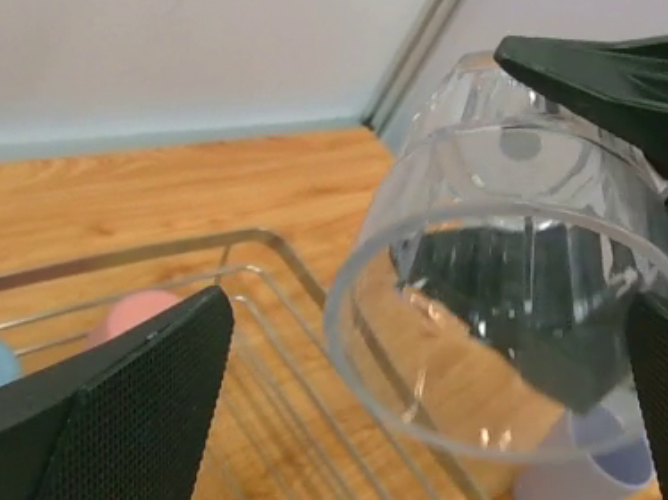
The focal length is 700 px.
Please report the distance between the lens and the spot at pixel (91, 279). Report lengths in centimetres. 56
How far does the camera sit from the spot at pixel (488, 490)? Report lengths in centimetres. 57
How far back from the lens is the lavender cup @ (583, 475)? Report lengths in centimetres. 50
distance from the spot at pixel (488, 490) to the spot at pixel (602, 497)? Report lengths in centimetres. 10
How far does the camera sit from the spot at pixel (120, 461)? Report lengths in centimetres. 11
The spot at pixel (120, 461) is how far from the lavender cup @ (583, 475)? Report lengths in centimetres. 47
